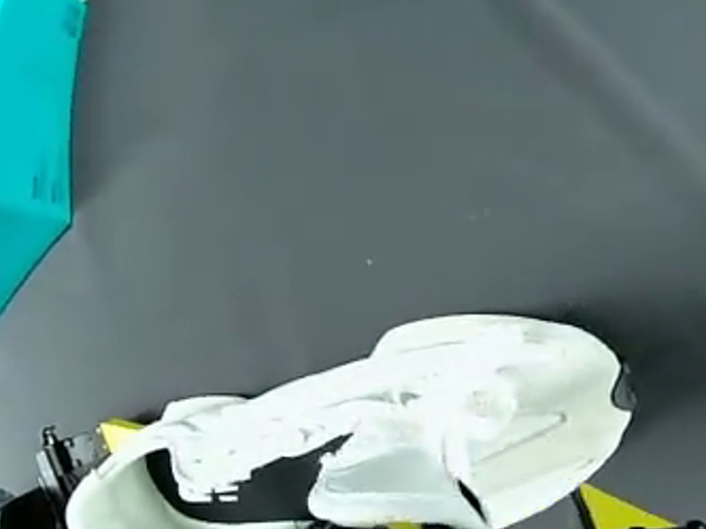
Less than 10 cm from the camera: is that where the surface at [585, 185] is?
No.
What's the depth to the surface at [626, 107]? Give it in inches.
8.3 in.
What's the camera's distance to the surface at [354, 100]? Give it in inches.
10.4 in.
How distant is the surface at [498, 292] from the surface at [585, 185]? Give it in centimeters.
7.6 cm.
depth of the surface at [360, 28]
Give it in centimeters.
27.1 cm.
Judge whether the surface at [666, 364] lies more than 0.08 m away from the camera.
Yes.
